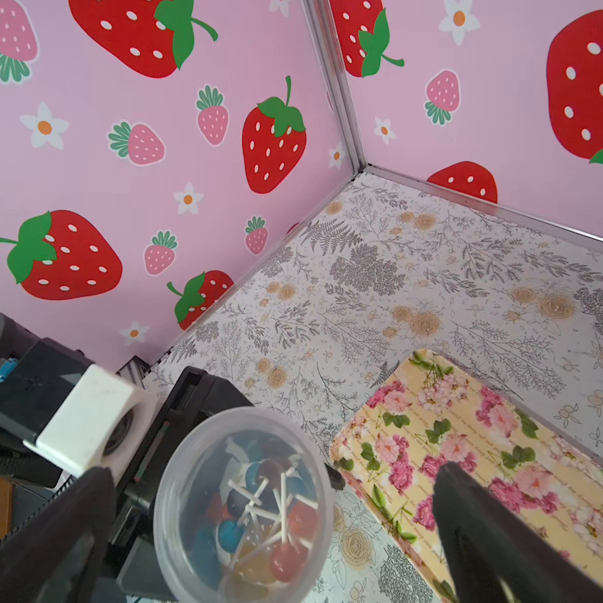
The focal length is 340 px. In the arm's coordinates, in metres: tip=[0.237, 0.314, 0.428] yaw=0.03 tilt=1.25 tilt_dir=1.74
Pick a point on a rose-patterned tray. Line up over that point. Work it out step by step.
Rose-patterned tray: at (432, 419)
Where the gripper would land: (418, 599)
Gap right in the image: about 0.067 m
Gap up in the image: about 0.176 m
Image right, in the arm's axes = (cos(yaw), sin(yaw)) = (cos(0.03), sin(0.03)) = (1.000, 0.030)
Image up, in the arm's axes = (-sin(yaw), cos(yaw)) = (-0.030, 1.000)
Move = gap right * image right + gap up * image up = 0.067 * (1.000, 0.030) + 0.176 * (-0.030, 1.000) = (0.062, 0.178) m
New position = tip + move = (0.237, 0.314) + (0.062, 0.178) = (0.299, 0.492) m
Length of the move = sqrt(0.062^2 + 0.178^2) = 0.188 m
Lined up before the move (within 0.02 m)? 0.188 >= 0.02, so no
